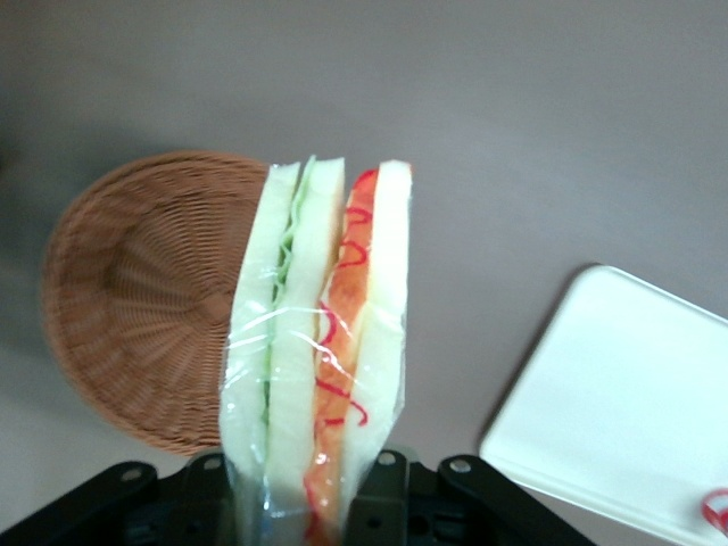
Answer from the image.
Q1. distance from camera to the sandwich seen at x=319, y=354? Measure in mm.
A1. The range from the camera to the sandwich seen at x=319, y=354 is 107 mm.

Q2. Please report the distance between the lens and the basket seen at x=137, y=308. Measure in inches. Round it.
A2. The camera sees the basket seen at x=137, y=308 at a depth of 17 in.

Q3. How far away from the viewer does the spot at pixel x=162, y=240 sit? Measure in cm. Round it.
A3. From where the picture was taken, the spot at pixel x=162, y=240 is about 42 cm away.

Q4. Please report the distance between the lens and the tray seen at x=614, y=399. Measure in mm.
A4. The z-distance from the camera to the tray seen at x=614, y=399 is 490 mm.

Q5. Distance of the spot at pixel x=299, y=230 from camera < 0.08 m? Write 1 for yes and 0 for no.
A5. 0

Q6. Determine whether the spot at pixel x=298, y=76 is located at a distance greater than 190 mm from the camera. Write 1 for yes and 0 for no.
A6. 1

